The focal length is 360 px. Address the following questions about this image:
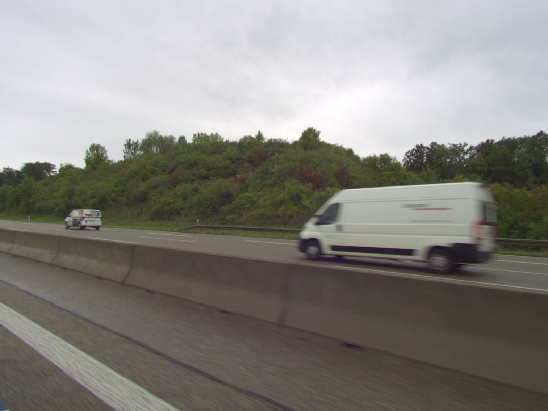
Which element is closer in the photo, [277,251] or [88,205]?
[277,251]

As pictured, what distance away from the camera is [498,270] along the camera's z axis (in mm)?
9011

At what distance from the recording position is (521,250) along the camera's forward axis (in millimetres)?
8826

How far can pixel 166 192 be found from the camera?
161 feet

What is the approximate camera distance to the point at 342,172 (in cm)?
3853

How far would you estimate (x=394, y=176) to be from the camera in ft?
130

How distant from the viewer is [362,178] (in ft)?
121

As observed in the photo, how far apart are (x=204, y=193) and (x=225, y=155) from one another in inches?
391

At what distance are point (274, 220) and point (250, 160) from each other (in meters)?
18.6

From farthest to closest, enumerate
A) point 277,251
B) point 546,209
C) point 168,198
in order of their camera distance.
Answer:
point 168,198, point 277,251, point 546,209

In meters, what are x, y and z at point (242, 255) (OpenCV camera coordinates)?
(-1.16, 1.77, 13.07)

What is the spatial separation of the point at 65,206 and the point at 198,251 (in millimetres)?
59252

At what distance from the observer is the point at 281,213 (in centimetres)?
3282

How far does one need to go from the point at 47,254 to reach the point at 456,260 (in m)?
11.2

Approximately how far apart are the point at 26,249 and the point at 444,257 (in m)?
12.4

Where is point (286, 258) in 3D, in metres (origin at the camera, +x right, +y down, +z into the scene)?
(0.42, 1.82, 12.85)

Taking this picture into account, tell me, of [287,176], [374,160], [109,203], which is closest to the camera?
[287,176]

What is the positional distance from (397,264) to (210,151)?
2036 inches

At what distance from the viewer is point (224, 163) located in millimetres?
49956

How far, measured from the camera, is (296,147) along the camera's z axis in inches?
2033

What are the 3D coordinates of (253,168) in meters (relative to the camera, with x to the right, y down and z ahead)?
(-2.76, -4.78, 48.35)

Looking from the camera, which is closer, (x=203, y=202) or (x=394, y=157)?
(x=203, y=202)

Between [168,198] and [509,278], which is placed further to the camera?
[168,198]
